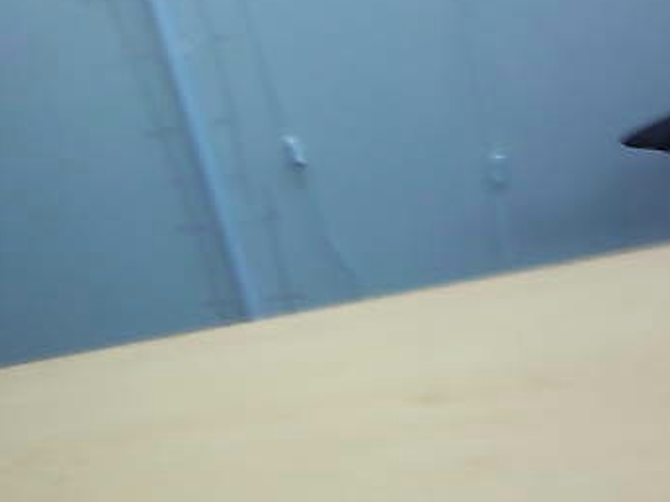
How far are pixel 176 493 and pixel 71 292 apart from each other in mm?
1631

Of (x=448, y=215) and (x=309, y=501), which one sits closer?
(x=309, y=501)

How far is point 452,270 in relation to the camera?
2032 millimetres

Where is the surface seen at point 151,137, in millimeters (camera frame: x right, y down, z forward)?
(-407, -252, 1949)

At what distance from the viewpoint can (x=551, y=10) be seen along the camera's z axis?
1829 millimetres

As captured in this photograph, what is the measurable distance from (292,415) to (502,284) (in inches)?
9.17

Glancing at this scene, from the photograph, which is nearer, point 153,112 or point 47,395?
point 47,395

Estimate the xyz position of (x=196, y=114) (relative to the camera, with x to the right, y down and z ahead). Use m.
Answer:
(-0.303, -0.299, 1.926)

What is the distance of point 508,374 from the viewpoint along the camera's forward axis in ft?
1.962

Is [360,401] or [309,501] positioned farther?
[360,401]

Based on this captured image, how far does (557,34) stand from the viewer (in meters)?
1.846

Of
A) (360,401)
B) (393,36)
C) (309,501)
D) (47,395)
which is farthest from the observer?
(393,36)

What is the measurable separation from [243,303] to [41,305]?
0.498m

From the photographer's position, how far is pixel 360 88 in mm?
1896

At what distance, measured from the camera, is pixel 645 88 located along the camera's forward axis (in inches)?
74.13

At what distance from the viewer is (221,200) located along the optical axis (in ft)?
6.540

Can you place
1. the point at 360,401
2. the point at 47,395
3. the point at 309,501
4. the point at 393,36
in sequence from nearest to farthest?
the point at 309,501 → the point at 360,401 → the point at 47,395 → the point at 393,36

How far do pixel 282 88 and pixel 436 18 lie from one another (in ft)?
1.137

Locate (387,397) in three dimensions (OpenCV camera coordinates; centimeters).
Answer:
(3.6, 10.0, 61.0)

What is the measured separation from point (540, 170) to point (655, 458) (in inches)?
59.95

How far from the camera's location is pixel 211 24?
6.085 feet

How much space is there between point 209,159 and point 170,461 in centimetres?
141.9

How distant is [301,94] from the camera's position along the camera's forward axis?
190.3cm
